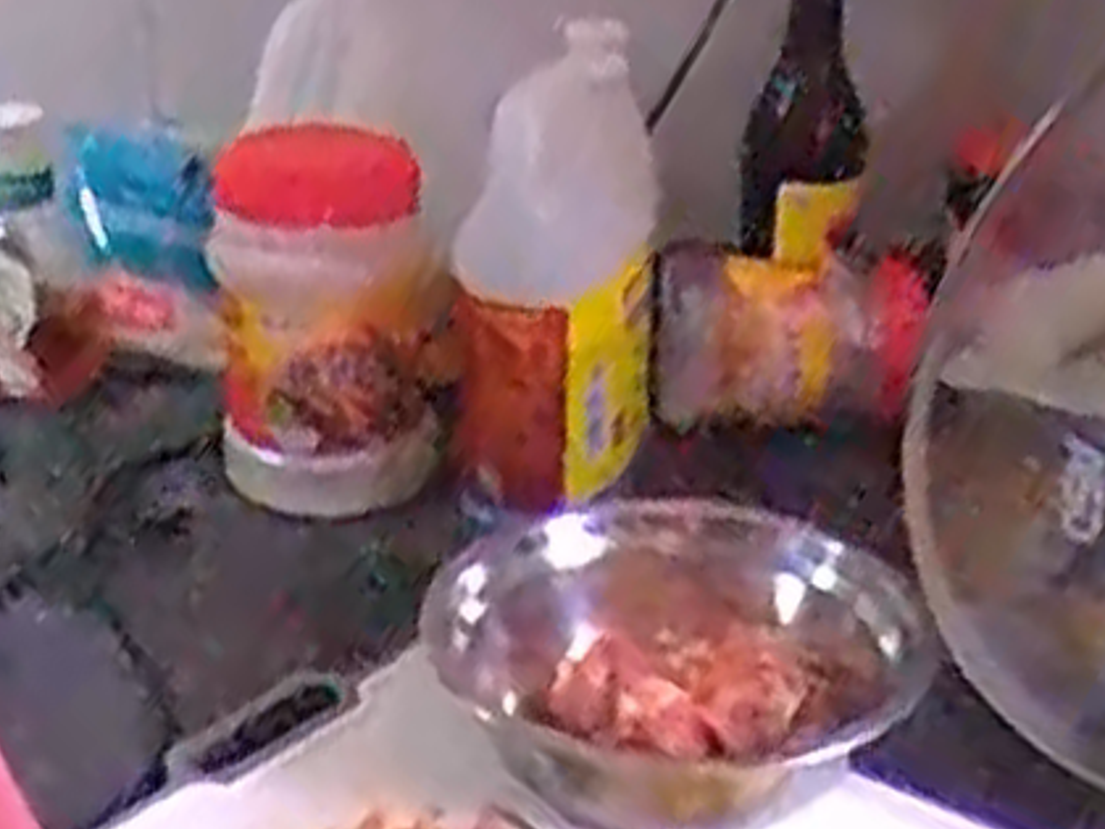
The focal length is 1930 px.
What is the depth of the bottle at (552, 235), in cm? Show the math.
Endpoints: (568, 20), (543, 512)
True span ~ 21.6 cm
Span in the image = sqrt((568 - 543)**2 + (512 - 20)**2) = 493 px
Depth = focal length * true span / span in the image = 1930 * 21.6 / 493 = 84.6 cm
